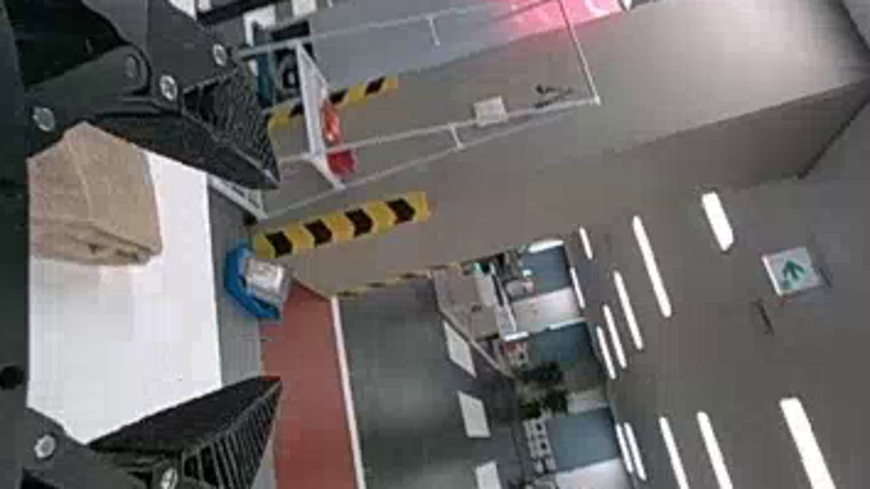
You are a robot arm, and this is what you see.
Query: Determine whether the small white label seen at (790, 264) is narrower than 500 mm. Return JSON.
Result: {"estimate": true}
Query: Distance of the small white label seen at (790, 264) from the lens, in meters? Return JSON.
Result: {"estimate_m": 2.864}
